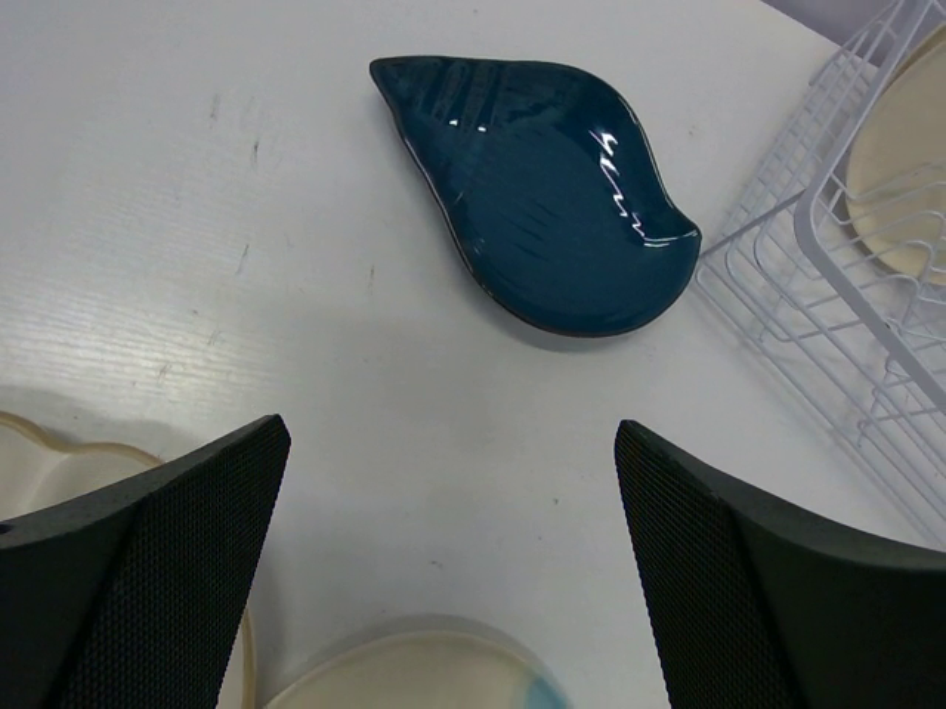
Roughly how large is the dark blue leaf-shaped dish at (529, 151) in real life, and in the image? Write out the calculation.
Real size ≈ 17.2 cm
Edges: (478, 59), (628, 329)
Size in pixels = √((628 − 478)² + (329 − 59)²) = 309 px
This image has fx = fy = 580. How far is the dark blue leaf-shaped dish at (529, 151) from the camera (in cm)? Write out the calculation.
Depth = focal length × real size ÷ size in pixels = 580 × 17.2 ÷ 309 = 32.3 cm
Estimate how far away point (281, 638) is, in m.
0.27
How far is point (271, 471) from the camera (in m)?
0.14
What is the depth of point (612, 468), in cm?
34.4
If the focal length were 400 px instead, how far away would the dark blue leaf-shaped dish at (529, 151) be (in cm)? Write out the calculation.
Depth = focal length × real size ÷ size in pixels = 400 × 17.2 ÷ 309 = 22.3 cm
